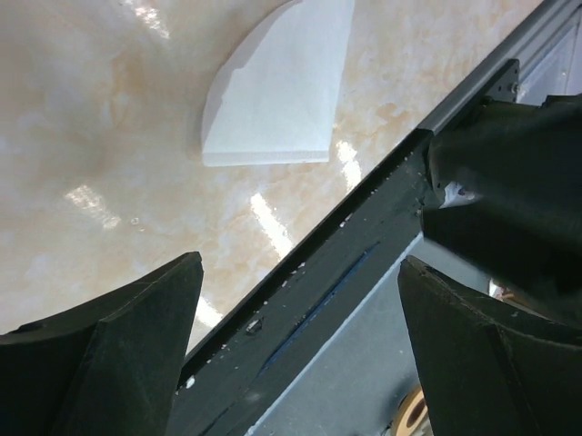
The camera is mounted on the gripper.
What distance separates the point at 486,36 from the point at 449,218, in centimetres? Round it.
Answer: I'd say 34 centimetres.
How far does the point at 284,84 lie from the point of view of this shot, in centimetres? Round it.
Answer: The camera is 23 centimetres from the point at 284,84.
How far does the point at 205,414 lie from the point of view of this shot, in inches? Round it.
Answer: Estimated at 12 inches.
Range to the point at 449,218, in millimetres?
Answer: I'd say 150 millimetres.
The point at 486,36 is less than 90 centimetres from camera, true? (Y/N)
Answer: Y
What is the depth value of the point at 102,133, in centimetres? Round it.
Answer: That's 17 centimetres.
